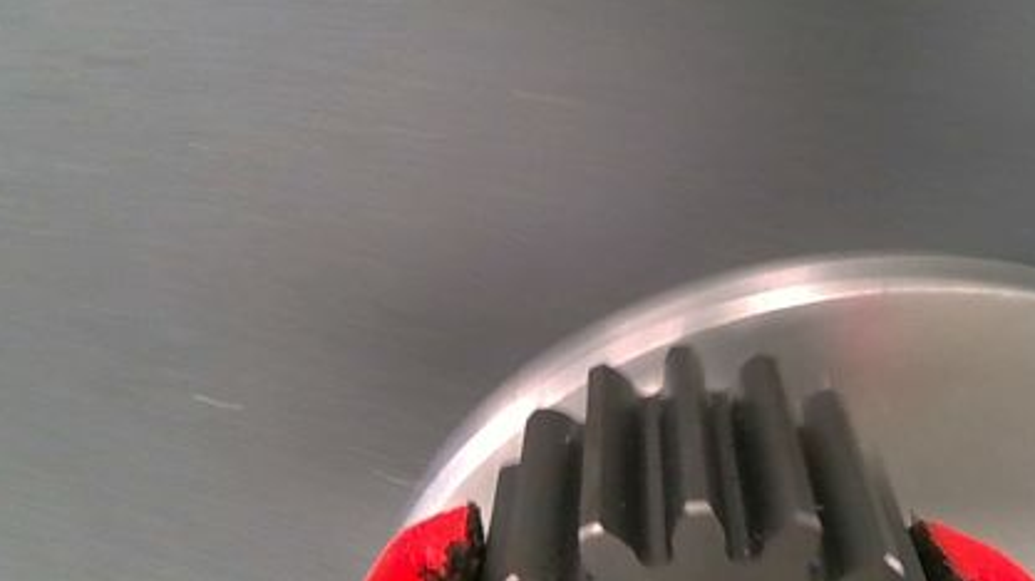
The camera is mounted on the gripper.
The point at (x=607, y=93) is 0.0 inches above the table.
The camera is 3.9 inches above the table.
